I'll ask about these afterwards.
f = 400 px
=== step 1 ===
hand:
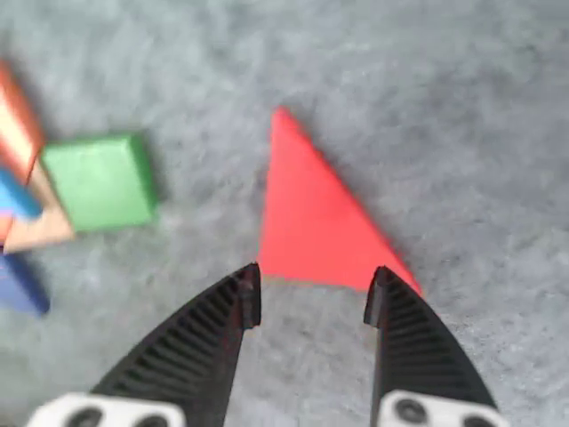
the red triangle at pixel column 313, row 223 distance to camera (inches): 6.5
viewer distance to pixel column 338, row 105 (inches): 5.6
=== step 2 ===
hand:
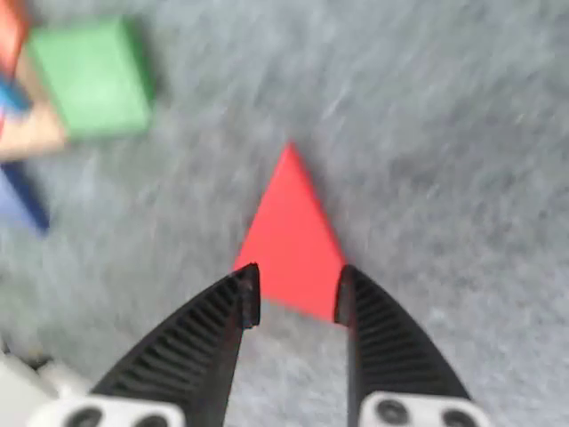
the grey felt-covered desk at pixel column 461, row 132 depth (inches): 5.2
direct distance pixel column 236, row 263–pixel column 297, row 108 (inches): 2.8
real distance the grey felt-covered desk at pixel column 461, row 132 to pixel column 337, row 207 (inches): 1.9
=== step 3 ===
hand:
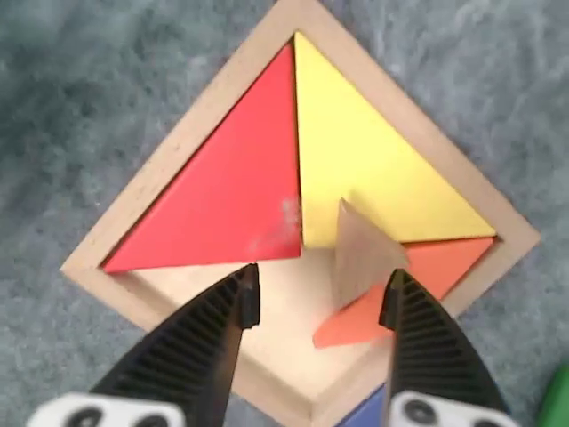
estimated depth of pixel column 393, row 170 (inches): 5.3
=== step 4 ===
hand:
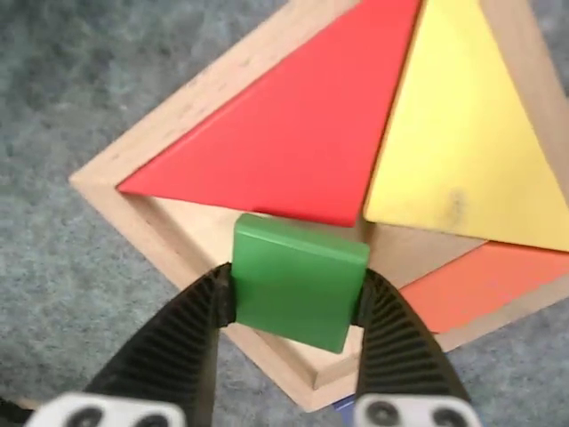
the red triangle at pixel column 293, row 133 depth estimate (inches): 4.3
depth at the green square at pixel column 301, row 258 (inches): 4.1
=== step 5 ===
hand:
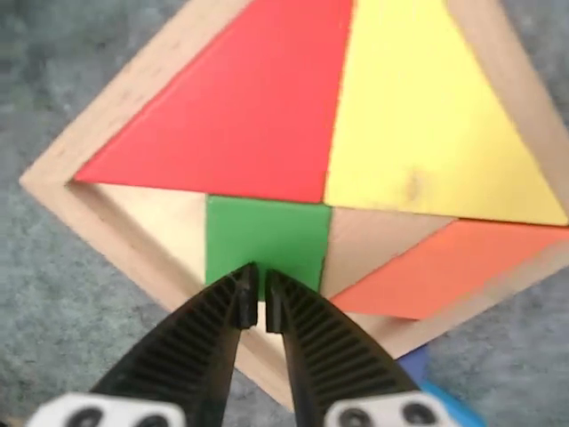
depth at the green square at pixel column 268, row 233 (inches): 4.6
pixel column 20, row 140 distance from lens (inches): 4.5
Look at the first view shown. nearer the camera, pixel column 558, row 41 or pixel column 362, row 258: pixel column 558, row 41
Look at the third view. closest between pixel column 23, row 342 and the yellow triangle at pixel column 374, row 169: yellow triangle at pixel column 374, row 169
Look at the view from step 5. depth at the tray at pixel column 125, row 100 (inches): 3.9
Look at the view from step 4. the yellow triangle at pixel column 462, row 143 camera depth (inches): 4.3
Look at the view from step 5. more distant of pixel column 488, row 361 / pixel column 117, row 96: pixel column 488, row 361
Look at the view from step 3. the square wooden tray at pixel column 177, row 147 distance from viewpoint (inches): 5.2
